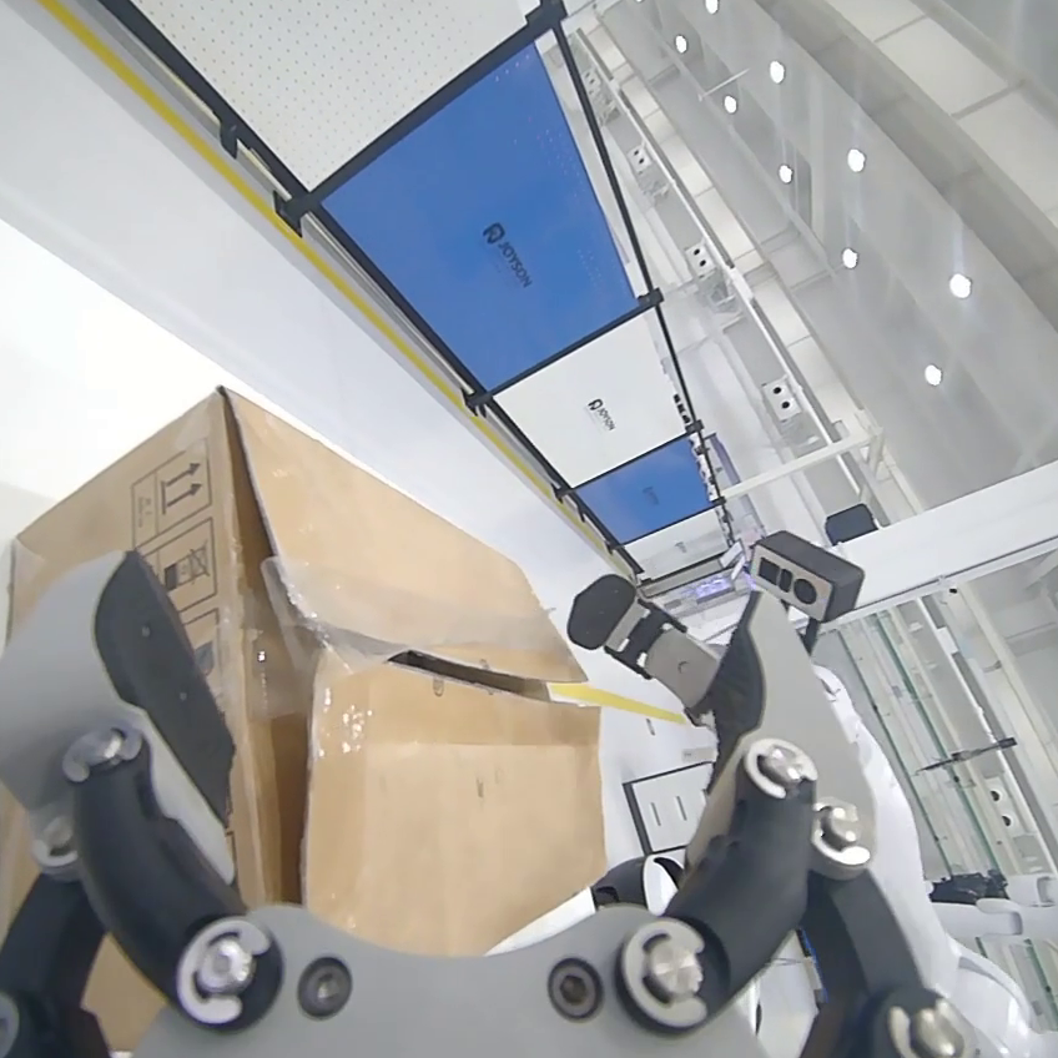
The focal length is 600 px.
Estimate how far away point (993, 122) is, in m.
4.867
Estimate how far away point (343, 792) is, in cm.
19.7
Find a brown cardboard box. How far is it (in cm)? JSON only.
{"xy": [378, 658], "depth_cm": 23.5}
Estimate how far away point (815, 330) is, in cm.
660.1
